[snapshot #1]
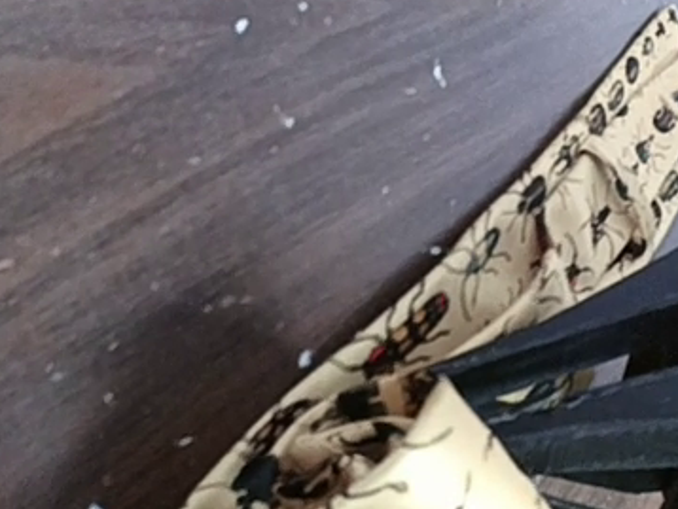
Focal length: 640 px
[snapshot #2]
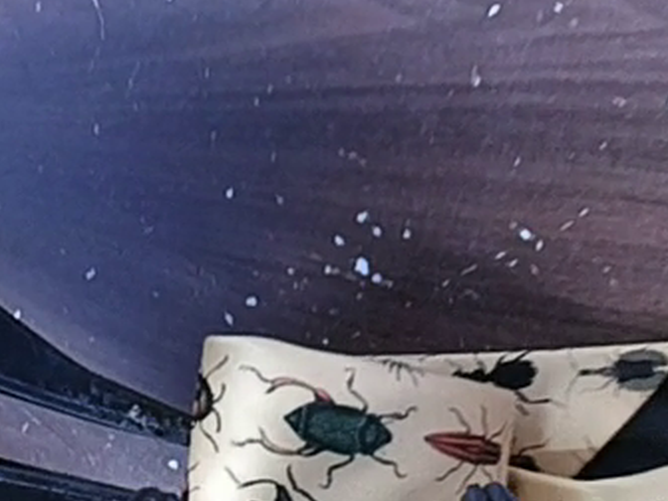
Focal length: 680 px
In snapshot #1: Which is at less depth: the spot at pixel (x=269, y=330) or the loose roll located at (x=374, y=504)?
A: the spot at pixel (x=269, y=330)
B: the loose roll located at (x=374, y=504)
B: the loose roll located at (x=374, y=504)
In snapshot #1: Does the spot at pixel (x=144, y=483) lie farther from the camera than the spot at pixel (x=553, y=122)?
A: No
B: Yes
A: No
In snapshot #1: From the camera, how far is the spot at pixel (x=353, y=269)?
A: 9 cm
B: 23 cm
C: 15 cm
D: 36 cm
C: 15 cm
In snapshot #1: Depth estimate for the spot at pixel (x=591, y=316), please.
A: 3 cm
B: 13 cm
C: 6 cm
B: 13 cm
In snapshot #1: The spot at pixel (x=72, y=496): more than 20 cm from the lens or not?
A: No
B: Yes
A: No
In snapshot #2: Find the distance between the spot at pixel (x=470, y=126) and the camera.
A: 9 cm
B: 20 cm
B: 20 cm
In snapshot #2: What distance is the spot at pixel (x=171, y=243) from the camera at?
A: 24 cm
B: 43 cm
A: 24 cm
